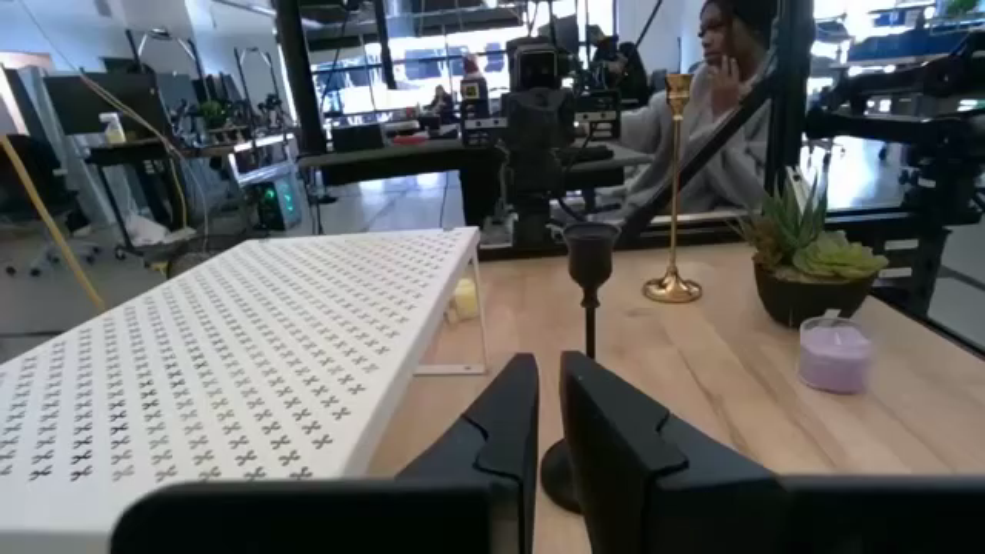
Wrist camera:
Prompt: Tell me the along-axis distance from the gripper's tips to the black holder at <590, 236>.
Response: 15.9cm

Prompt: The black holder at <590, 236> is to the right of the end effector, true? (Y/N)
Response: Y

